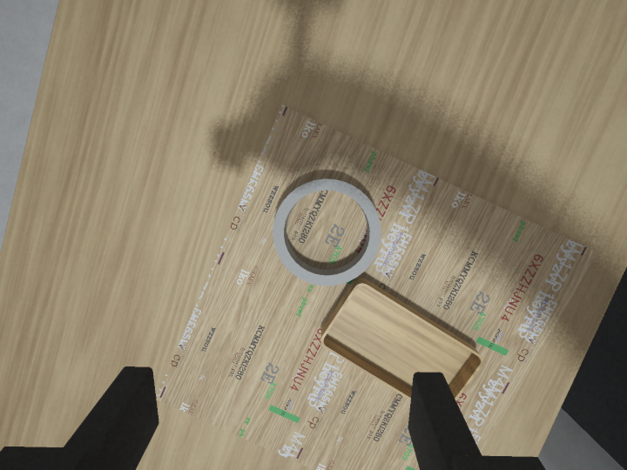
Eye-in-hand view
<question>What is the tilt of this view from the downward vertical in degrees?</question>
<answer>~8°.</answer>
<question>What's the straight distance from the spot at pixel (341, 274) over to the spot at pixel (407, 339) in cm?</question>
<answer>~10 cm.</answer>
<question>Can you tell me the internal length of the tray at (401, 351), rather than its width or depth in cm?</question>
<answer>~13 cm.</answer>
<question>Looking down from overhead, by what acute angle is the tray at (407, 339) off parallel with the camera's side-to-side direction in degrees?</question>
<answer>~32°.</answer>
